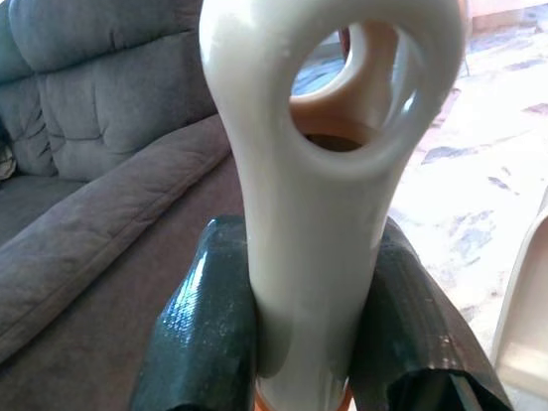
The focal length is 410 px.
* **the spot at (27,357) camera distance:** 23.1 inches
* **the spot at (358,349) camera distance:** 2.8 inches
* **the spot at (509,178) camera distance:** 49.8 inches
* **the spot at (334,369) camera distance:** 2.9 inches
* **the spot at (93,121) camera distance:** 40.4 inches
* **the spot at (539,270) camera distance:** 18.7 inches
